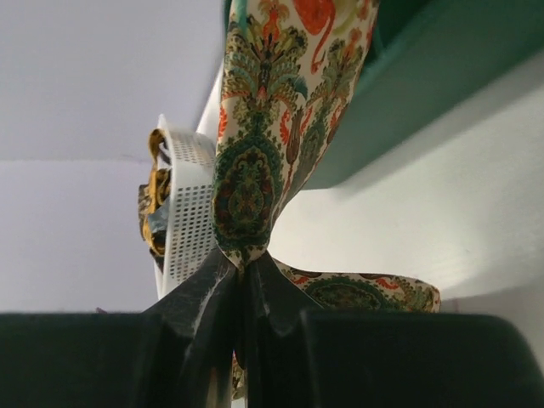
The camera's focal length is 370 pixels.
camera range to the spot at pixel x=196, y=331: 2.3 inches
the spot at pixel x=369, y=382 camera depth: 1.2 inches
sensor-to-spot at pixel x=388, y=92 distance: 7.3 inches
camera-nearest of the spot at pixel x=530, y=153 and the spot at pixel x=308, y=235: The spot at pixel x=530, y=153
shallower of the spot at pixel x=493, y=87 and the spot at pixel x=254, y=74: The spot at pixel x=254, y=74
